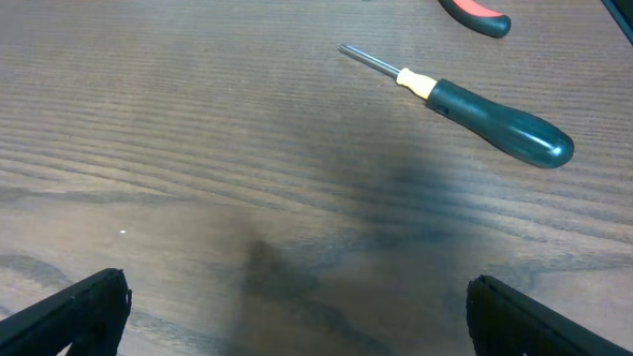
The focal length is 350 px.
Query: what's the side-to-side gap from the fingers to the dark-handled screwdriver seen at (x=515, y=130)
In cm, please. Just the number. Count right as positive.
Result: +11
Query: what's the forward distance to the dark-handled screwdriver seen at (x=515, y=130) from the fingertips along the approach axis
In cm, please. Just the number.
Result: 10
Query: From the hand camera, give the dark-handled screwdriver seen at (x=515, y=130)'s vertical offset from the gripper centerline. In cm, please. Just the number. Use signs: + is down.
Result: -1
